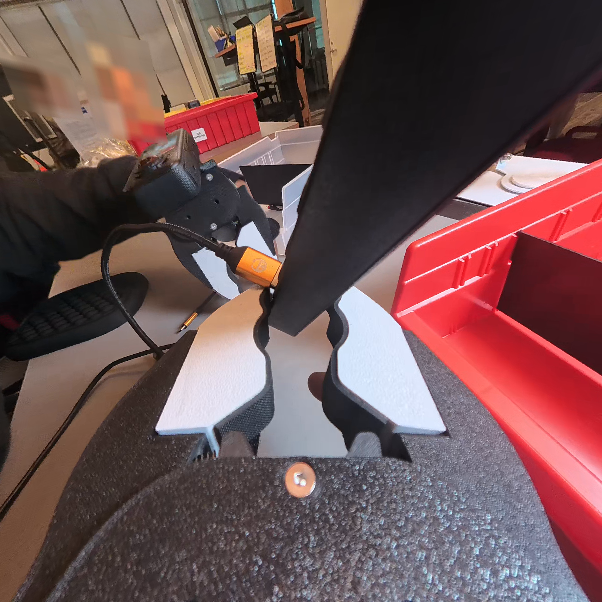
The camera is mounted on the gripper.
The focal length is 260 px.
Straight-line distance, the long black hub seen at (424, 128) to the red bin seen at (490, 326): 23 cm.
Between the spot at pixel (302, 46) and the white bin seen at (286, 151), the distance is 396 cm.
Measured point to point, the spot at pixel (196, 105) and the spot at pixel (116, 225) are 90 cm apart.
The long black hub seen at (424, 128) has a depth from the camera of 4 cm.
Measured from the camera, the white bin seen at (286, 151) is 56 cm away.
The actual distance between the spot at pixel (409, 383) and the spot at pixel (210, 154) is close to 90 cm.
